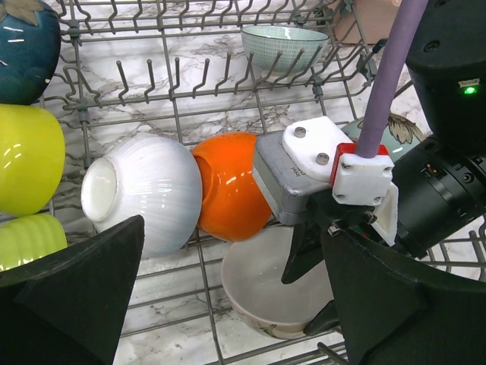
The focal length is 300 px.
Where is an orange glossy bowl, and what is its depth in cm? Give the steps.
Position in the image: (235, 212)
Opposite edges: (227, 133), (236, 240)
Apparent size = sqrt((236 - 227)**2 + (240 - 133)**2) = 107 px
Real size ~ 10.8 cm
Depth = focal length * real size / apparent size = 300 * 10.8 / 107 = 30.3 cm
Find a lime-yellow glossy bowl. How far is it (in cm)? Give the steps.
Position in the image: (33, 147)
Opposite edges: (32, 106), (32, 214)
Apparent size = 214 - 106 = 108 px
Real size ~ 10.1 cm
Depth = focal length * real size / apparent size = 300 * 10.1 / 108 = 28.1 cm
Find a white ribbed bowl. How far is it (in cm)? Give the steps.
Position in the image: (147, 178)
Opposite edges: (95, 160), (196, 221)
Apparent size = sqrt((196 - 95)**2 + (221 - 160)**2) = 118 px
Real size ~ 10.1 cm
Depth = focal length * real size / apparent size = 300 * 10.1 / 118 = 25.7 cm
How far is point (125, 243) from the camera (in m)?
0.13
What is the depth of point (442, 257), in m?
0.43
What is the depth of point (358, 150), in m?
0.12
